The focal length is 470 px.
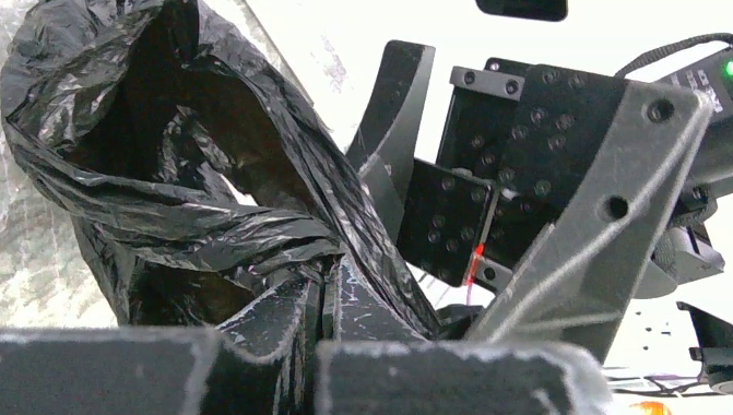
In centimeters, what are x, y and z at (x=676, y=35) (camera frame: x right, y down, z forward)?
(37.8, -21.0, 57.7)

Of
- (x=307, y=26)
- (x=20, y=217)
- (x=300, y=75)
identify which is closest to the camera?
(x=20, y=217)

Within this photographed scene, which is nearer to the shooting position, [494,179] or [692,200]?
[494,179]

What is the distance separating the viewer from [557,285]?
0.14 meters

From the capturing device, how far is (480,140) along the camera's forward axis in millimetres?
213

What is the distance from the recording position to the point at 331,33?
0.78 m

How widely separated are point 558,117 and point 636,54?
21.05 inches

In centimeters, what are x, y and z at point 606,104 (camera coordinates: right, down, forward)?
(8.4, -3.6, 16.6)

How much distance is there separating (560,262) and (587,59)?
1.958 ft

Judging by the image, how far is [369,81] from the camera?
2.678ft

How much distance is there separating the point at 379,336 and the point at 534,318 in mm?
82

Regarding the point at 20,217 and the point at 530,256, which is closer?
the point at 530,256

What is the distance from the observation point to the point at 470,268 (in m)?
0.21

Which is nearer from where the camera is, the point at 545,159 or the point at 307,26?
the point at 545,159

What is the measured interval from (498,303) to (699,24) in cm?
60.6

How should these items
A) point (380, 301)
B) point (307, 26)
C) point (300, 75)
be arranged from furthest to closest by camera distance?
point (307, 26) → point (300, 75) → point (380, 301)

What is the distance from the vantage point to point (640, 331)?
0.47 m

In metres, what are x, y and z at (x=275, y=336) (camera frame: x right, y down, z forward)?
(-0.014, 0.021, 0.075)

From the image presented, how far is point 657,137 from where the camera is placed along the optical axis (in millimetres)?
145

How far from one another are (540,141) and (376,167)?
0.211 feet

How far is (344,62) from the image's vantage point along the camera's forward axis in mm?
779

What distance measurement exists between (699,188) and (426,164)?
134 millimetres

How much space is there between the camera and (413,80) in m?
0.20
